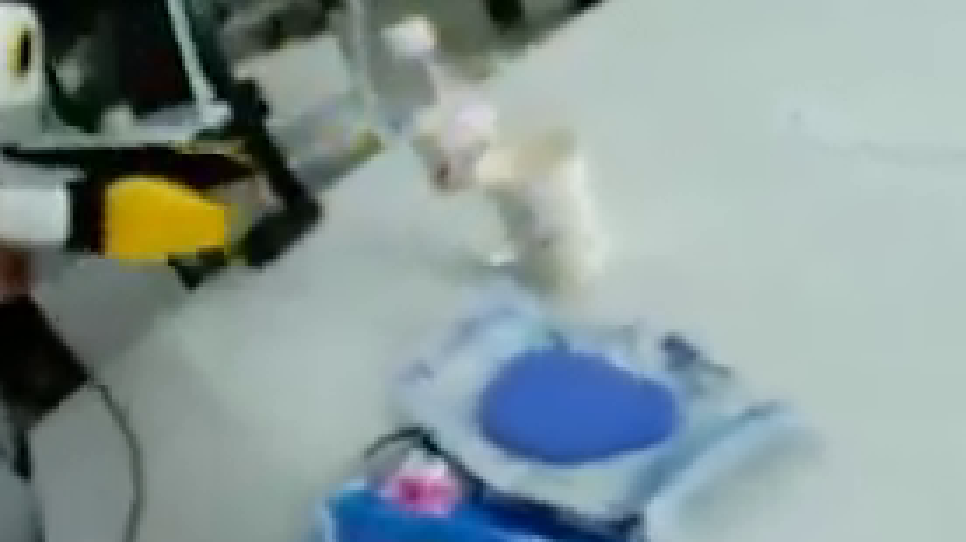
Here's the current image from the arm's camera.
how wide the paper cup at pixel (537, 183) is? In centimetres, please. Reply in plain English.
5.4 centimeters wide.
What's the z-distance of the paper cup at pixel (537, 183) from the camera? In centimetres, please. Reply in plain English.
About 41.7 centimeters from the camera.
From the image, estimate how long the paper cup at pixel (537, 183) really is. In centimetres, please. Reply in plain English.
I'd put the paper cup at pixel (537, 183) at 10.2 centimeters.
